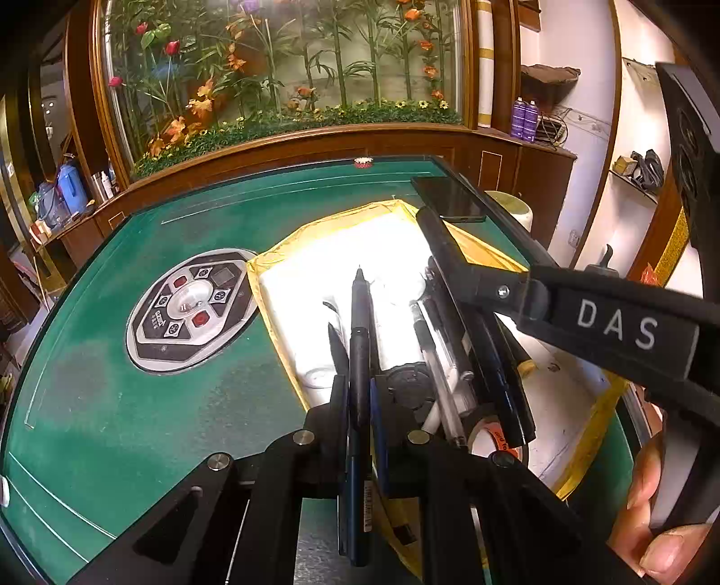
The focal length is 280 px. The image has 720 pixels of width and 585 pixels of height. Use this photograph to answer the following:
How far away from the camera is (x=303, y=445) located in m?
0.075

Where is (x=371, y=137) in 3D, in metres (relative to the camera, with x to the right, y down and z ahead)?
(0.069, -0.764, 1.044)

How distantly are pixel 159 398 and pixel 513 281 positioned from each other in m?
0.266

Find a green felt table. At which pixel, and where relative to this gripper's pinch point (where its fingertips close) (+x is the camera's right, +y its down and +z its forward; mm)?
(135, 405), offset (-201, 51, 52)

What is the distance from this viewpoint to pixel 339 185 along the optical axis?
0.463 metres

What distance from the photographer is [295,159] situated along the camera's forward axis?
107.9cm

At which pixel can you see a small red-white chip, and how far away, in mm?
(362, 162), 518 mm

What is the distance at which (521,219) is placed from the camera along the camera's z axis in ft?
2.977

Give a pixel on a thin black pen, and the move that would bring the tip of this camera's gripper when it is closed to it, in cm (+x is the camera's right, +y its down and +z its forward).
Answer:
(358, 342), offset (0.2, -1.9, 1.0)

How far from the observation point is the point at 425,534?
47 mm

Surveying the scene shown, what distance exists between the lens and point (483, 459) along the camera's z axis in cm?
6.8

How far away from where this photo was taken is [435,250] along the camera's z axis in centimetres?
14.9

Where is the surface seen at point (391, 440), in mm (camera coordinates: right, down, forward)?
(11, 40, 78)

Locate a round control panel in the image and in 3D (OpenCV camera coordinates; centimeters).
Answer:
(189, 311), at (-17.9, 0.0, 26.1)

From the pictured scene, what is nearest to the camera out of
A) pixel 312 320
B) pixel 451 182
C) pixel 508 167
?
pixel 312 320

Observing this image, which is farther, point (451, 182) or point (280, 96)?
point (280, 96)

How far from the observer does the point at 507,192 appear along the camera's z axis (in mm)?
1132

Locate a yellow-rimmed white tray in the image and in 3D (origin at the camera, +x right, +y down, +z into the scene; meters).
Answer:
(314, 266), at (-0.038, -0.042, 0.255)

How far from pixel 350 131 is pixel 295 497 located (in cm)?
125.3

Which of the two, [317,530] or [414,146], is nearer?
[317,530]

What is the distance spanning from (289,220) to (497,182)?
3.935 ft

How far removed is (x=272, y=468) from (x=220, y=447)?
13.6cm
